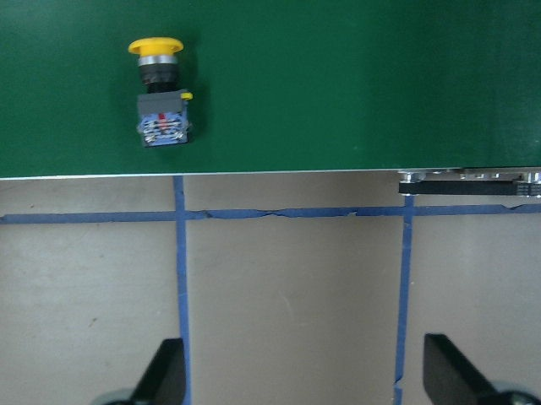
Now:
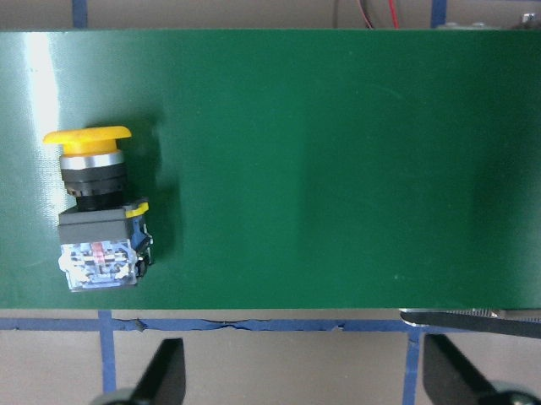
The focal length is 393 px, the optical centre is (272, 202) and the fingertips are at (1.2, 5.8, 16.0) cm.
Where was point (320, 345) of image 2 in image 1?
[340, 227]
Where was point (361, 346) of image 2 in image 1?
[369, 227]
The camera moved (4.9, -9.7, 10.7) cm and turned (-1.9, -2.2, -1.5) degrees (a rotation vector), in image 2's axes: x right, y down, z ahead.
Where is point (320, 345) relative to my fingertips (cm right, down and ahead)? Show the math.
Match in image 1: (340, 227)
Lens distortion: small
With the camera's turn undone = (340, 227) rotated by (1.9, 2.2, 1.5) degrees = (355, 216)
Parallax in y = 216 − 345 = -129 px
Pixels from centre = 216 − 202 = 14 px
Depth = (focal length × move down − pixels from centre × move ahead) ÷ parallax = (393 × (-9.7) − 14 × 10.7) ÷ (-129) = (-3812.1 − 149.8) ÷ (-129) = -3961.9 ÷ (-129) = 30.7 cm
Right of the camera = (x − centre x) × depth ÷ focal length = (320 − 272) × 30.7 ÷ 393 = 3.7 cm
Down from the camera = (y − centre y) × depth ÷ focal length = (345 − 202) × 30.7 ÷ 393 = 11.2 cm
From the fingertips = (right, down, depth) − fingertips = (3.7, 11.2, 30.7) − (1.2, 5.8, 16.0) = (2.5, 5.4, 14.7) cm
Between the fingers? no
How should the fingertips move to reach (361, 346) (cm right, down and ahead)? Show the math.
Match in image 1: (369, 227)
Lens distortion: small
With the camera's turn undone = (369, 227) rotated by (1.9, 2.2, 1.5) degrees = (384, 217)
Parallax in y = 217 − 346 = -129 px
Pixels from centre = 217 − 202 = 15 px
Depth = (focal length × move down − pixels from centre × move ahead) ÷ parallax = (393 × (-9.7) − 15 × 10.7) ÷ (-129) = (-3812.1 − 160.5) ÷ (-129) = -3972.6 ÷ (-129) = 30.8 cm
Right of the camera = (x − centre x) × depth ÷ focal length = (361 − 272) × 30.8 ÷ 393 = 7.0 cm
Down from the camera = (y − centre y) × depth ÷ focal length = (346 − 202) × 30.8 ÷ 393 = 11.3 cm
From the fingertips = (right, down, depth) − fingertips = (7.0, 11.3, 30.8) − (1.2, 5.8, 16.0) = (5.8, 5.5, 14.8) cm
Between the fingers? no
